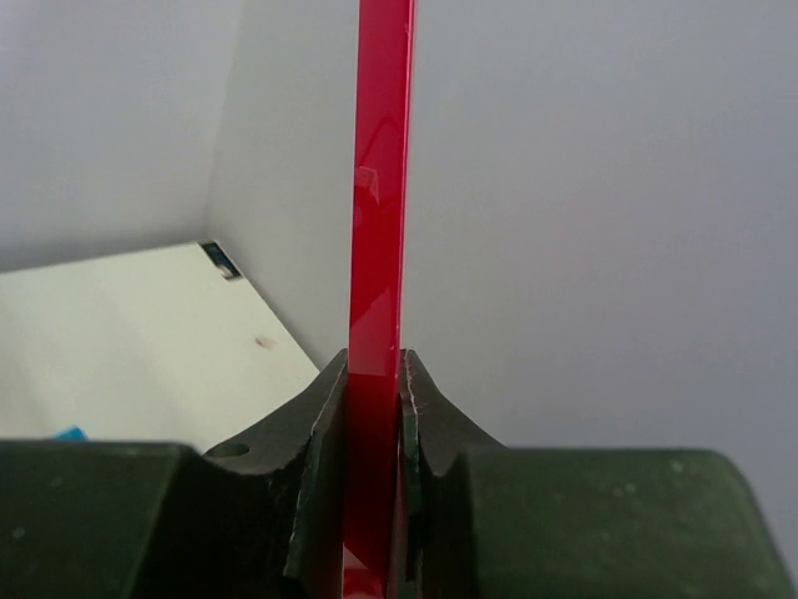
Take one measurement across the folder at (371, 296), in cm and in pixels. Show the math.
Real span ≈ 1.1 cm
Endpoints: (351, 296), (400, 298)
Span in the image = √((400 − 351)² + (298 − 296)²) = 49 px
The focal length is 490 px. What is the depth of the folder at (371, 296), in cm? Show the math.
Distance from the camera = focal length × real span ÷ span in the image = 490 × 1.1 ÷ 49 = 11.0 cm
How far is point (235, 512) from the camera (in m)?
0.048
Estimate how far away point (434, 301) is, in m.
0.634
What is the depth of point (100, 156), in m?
0.708
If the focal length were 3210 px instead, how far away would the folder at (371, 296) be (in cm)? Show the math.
Distance from the camera = focal length × real span ÷ span in the image = 3210 × 1.1 ÷ 49 = 72.1 cm
